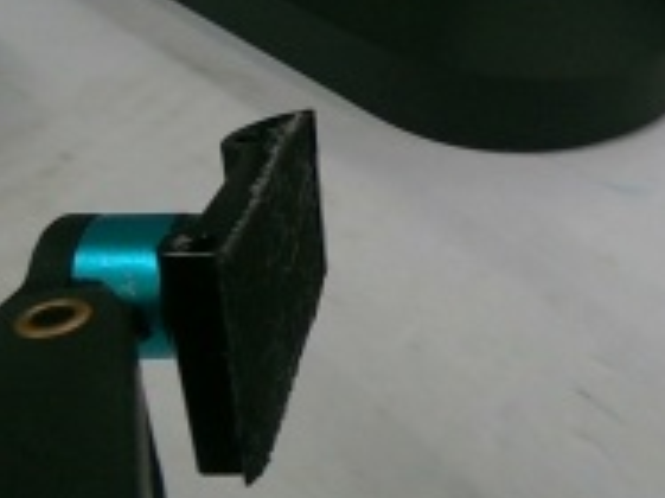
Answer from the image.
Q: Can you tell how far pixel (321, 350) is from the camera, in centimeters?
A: approx. 19.7 centimeters
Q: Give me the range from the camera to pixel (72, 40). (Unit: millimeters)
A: approx. 294 millimeters
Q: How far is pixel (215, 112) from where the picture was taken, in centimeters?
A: approx. 26.0 centimeters
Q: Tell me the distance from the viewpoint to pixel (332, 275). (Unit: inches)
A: approx. 8.3 inches
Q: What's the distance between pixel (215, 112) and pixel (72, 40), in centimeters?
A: approx. 7.1 centimeters
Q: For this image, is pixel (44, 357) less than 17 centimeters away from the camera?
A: yes
